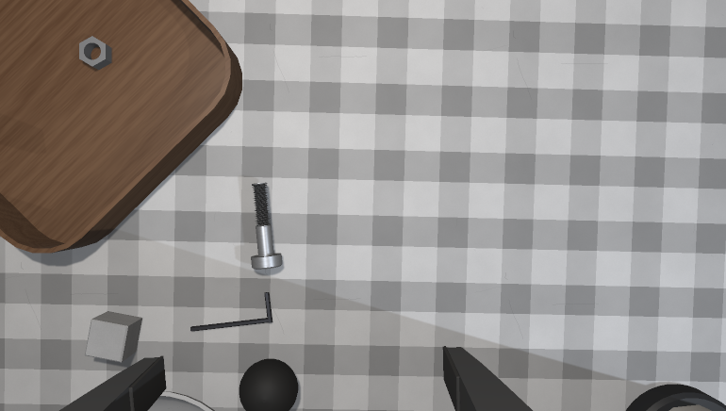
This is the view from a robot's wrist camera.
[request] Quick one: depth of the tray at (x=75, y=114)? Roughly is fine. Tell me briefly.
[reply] 37 cm.
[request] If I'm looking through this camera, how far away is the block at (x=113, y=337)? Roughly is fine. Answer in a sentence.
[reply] It's roughly 35 cm from the lens.
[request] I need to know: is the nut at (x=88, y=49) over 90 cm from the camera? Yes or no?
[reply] No.
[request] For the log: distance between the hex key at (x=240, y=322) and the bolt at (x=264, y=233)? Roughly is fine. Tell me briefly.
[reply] Roughly 7 cm in a straight line.
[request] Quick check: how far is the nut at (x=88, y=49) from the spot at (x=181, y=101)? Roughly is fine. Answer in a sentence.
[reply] It comes to 8 cm.
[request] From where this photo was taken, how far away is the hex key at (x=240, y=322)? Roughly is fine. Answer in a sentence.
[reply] The depth is 37 cm.
